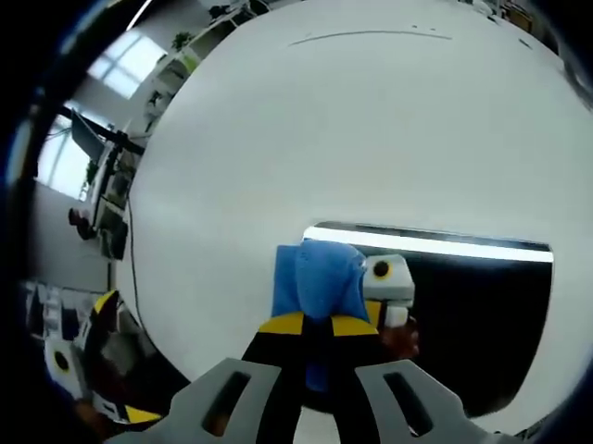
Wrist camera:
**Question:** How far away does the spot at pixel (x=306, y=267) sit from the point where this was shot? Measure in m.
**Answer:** 0.10 meters.

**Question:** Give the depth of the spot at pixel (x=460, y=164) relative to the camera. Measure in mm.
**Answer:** 118 millimeters.

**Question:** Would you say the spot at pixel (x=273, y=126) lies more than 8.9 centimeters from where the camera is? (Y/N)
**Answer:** Y.

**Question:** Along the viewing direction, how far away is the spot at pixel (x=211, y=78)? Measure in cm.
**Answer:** 33 centimeters.

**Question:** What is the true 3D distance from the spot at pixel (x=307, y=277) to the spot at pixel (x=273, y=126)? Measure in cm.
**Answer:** 17 centimeters.

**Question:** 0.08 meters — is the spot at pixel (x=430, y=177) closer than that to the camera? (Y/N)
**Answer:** N.

